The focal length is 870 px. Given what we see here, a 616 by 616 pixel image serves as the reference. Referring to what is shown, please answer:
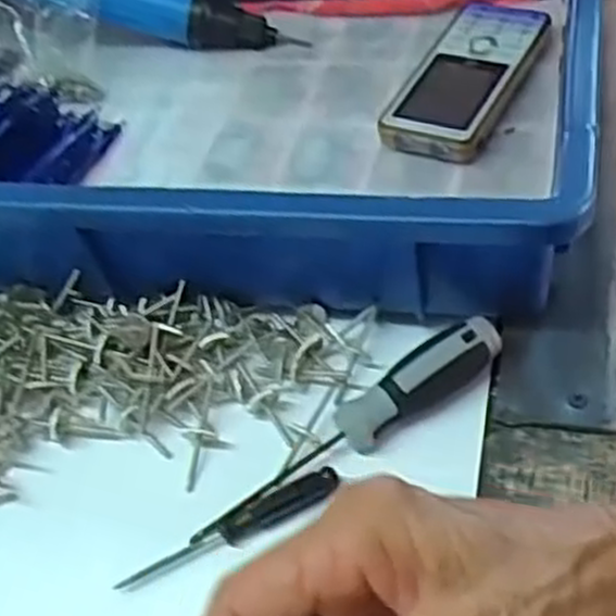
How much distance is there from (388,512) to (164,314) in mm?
224

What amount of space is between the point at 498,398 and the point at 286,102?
0.254 meters

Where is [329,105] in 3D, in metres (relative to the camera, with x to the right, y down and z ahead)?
(0.013, -0.117, 0.519)

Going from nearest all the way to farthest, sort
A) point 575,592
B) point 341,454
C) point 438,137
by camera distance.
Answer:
point 575,592
point 341,454
point 438,137

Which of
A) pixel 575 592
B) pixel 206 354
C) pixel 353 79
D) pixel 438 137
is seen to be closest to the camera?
pixel 575 592

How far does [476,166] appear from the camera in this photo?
455 millimetres

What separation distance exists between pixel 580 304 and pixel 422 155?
0.428 feet

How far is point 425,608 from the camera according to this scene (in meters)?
0.187

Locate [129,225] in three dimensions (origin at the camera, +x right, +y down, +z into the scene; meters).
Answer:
(-0.073, -0.034, 0.373)

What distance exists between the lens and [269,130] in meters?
0.514

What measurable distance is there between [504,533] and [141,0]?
0.471 m

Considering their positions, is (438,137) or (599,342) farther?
(438,137)

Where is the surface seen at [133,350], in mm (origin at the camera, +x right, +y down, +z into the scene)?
(-76, 19, 389)

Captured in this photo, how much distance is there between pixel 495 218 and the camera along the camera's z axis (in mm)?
324

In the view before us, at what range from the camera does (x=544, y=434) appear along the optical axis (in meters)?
0.345

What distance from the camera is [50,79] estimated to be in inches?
22.59

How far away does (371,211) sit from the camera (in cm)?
34.1

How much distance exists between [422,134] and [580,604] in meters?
0.316

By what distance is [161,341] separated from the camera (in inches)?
15.35

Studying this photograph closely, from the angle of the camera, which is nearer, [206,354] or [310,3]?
[206,354]

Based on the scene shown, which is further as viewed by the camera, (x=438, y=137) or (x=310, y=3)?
(x=310, y=3)

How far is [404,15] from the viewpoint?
0.567 meters
